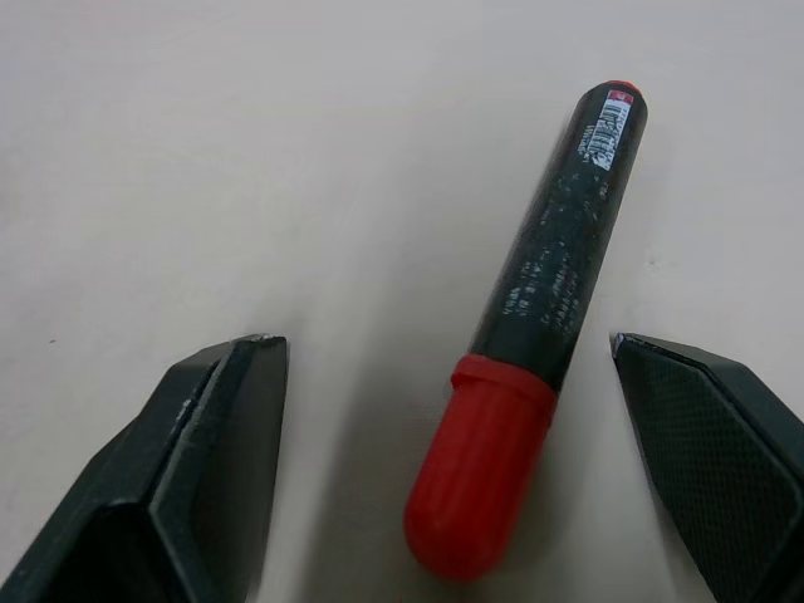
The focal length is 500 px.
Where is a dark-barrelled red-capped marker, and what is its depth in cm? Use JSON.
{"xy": [470, 489], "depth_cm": 7.4}
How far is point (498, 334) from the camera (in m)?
0.09
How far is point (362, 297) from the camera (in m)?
0.11
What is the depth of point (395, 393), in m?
0.10
